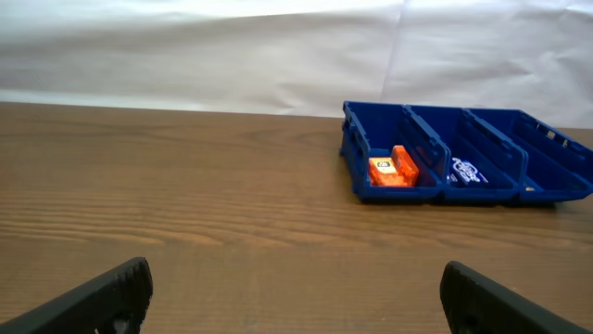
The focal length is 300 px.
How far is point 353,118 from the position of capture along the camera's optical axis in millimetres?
403

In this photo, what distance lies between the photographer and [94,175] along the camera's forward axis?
39.8 cm

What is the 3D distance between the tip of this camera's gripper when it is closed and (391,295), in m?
0.217

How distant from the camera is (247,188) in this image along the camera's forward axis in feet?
1.297

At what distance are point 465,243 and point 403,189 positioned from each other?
0.089 metres

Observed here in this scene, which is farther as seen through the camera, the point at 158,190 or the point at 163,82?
the point at 163,82

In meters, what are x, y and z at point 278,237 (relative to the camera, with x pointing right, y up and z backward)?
(-0.012, -0.076, -0.326)

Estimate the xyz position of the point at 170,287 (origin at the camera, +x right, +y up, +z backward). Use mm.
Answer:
(-107, -106, -266)

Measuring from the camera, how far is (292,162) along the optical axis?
0.458 meters

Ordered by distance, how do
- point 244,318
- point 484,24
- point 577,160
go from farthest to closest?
1. point 484,24
2. point 577,160
3. point 244,318

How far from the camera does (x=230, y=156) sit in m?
0.462

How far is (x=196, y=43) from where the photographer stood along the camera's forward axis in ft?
1.717

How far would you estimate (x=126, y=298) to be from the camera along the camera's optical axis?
87 mm

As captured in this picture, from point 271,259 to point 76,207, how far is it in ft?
0.777

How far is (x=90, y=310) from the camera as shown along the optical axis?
7.4 centimetres

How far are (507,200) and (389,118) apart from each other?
0.639 ft

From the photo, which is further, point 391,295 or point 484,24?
point 484,24

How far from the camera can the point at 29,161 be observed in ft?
1.362

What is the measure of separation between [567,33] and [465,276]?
0.687 metres

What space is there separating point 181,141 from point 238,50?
0.190 m

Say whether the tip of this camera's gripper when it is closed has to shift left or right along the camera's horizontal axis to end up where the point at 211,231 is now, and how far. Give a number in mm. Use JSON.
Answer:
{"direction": "left", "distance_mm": 86}

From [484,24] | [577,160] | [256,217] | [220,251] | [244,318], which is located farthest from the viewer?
[484,24]

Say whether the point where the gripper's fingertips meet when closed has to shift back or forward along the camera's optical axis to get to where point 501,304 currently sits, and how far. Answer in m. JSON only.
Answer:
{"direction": "back", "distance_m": 0.029}

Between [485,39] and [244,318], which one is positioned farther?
[485,39]

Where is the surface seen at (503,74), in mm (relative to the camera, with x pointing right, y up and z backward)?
(404, 176, -563)

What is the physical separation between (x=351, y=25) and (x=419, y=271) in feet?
1.330

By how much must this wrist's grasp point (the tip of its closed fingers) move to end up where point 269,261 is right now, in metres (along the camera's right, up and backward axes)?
(-0.021, -0.057, -0.202)
